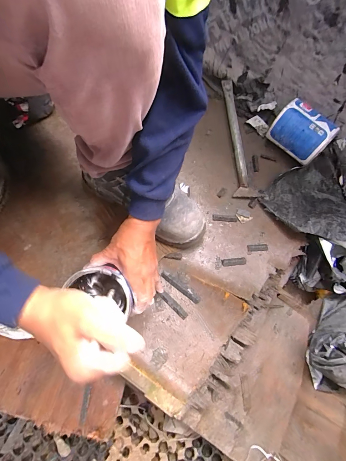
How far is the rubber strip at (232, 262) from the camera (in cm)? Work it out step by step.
Edge pixels: (221, 263), (246, 260)
Real span ≈ 5.3 cm
Apparent span = sqrt((246 - 221)^2 + (263 - 260)^2) = 25 px
Focal length ≈ 250 px
Distance = focal length * real span / apparent span = 250 * 5.3 / 25 = 53.0 cm
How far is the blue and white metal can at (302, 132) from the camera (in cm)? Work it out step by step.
Edge pixels: (279, 113), (324, 148)
Real span ≈ 13.6 cm
Apparent span = sqrt((324 - 279)^2 + (148 - 113)^2) = 57 px
Distance = focal length * real span / apparent span = 250 * 13.6 / 57 = 59.6 cm
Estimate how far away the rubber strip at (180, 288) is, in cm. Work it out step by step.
Edge pixels: (162, 272), (199, 301)
Real span ≈ 9.5 cm
Apparent span = sqrt((199 - 162)^2 + (301 - 272)^2) = 47 px
Distance = focal length * real span / apparent span = 250 * 9.5 / 47 = 50.5 cm
